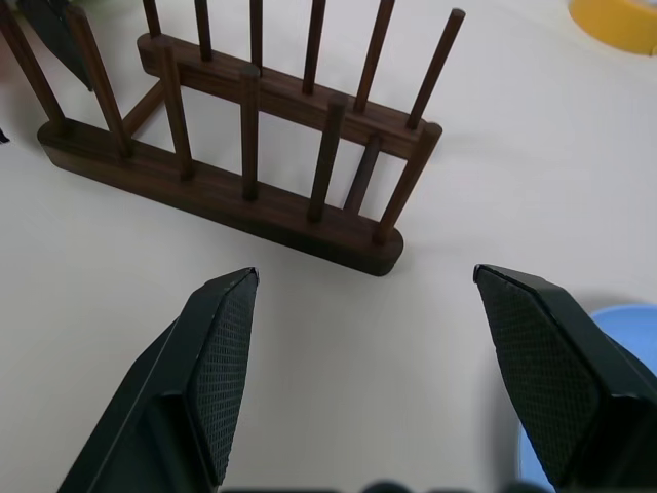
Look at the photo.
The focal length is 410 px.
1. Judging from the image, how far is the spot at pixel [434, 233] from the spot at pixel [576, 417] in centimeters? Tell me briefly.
Looks like 18.5cm.
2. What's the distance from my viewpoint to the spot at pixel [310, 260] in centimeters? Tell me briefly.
The spot at pixel [310, 260] sits about 22.3cm away.
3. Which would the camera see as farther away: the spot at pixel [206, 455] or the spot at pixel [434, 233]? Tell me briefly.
I'd go with the spot at pixel [434, 233].
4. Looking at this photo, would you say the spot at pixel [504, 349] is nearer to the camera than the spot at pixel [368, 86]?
Yes
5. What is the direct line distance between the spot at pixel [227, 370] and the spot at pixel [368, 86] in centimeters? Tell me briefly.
It's about 21.8cm.
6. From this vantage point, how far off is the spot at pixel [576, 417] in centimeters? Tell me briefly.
The camera is 6.5cm from the spot at pixel [576, 417].
